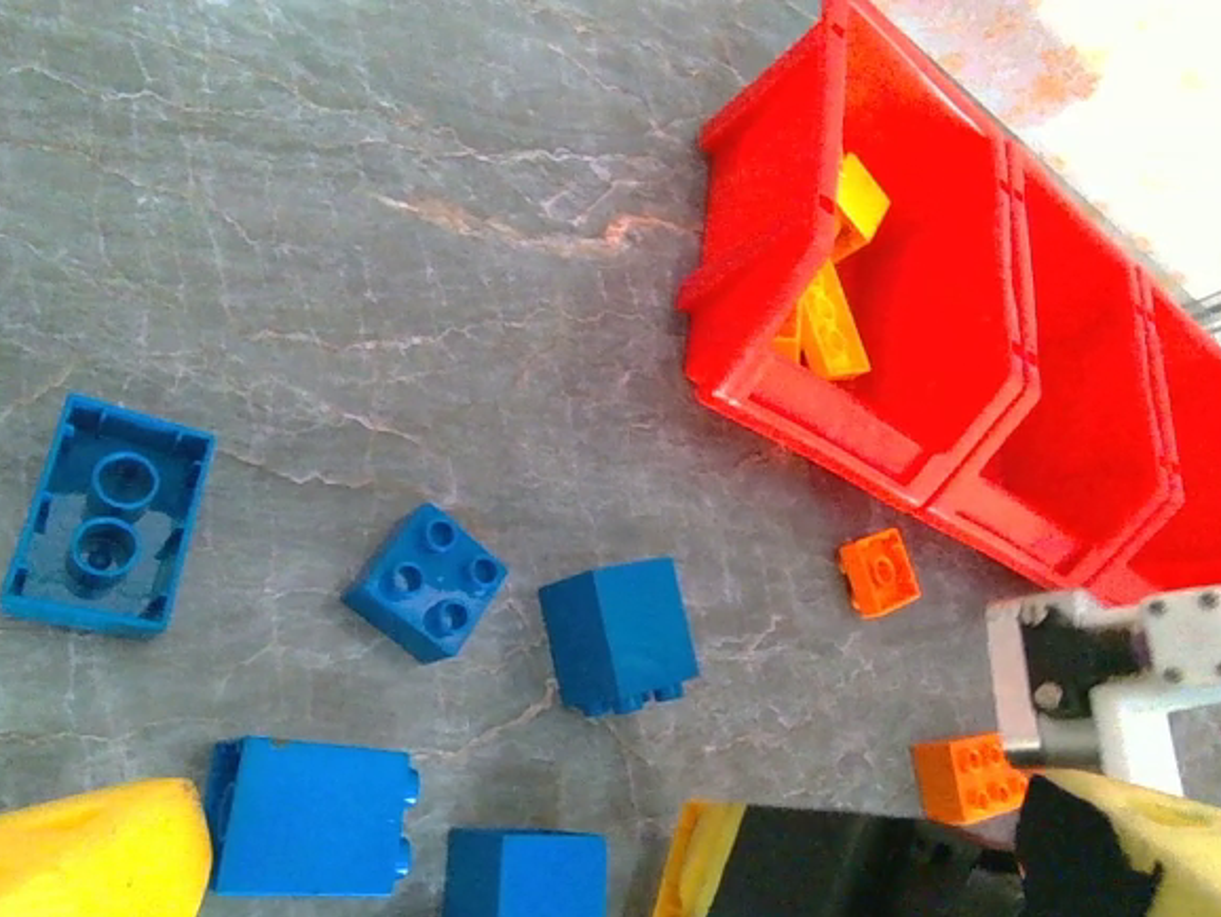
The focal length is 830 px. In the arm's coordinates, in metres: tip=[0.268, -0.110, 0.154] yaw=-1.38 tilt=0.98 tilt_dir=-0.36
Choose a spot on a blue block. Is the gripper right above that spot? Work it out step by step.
Blue block: at (106, 537)
Spot straight below the gripper: (296, 808)
Offset right in the picture ≈ -0.045 m
Offset up in the picture ≈ 0.059 m
Picture right, in the arm's axes = (cos(yaw), sin(yaw)) = (cos(-1.38), sin(-1.38)) = (0.190, -0.982)
Picture up, in the arm's axes = (-sin(yaw), cos(yaw)) = (0.982, 0.190)
Move = offset right · picture right + offset up · picture up = -0.045 · (0.190, -0.982) + 0.059 · (0.982, 0.190) = (0.049, 0.055) m
Target = tip + move = (0.268, -0.110) + (0.049, 0.055) = (0.317, -0.055) m
Length of the move = √(0.049² + 0.055²) = 0.074 m
Lined up (within 0.02 m)? 0.074 ≥ 0.02, so no
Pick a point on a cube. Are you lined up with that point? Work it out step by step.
Cube: at (622, 653)
Spot straight below the gripper: (296, 808)
Offset right in the picture ≈ 0.089 m
Offset up in the picture ≈ 0.042 m
Picture right, in the arm's axes = (cos(yaw), sin(yaw)) = (cos(-1.38), sin(-1.38)) = (0.190, -0.982)
Picture up, in the arm's axes = (-sin(yaw), cos(yaw)) = (0.982, 0.190)
Move = offset right · picture right + offset up · picture up = 0.089 · (0.190, -0.982) + 0.042 · (0.982, 0.190) = (0.058, -0.079) m
Target = tip + move = (0.268, -0.110) + (0.058, -0.079) = (0.326, -0.189) m
Length of the move = √(0.058² + (-0.079)²) = 0.098 m
Lined up (within 0.02 m)? 0.098 ≥ 0.02, so no
